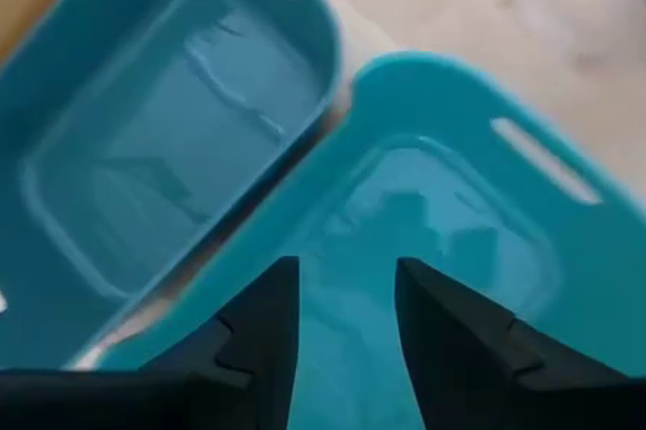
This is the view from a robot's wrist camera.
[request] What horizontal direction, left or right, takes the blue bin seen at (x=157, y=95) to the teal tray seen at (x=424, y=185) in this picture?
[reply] Right
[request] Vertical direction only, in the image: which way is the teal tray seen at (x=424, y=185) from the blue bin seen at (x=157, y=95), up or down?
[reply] Down
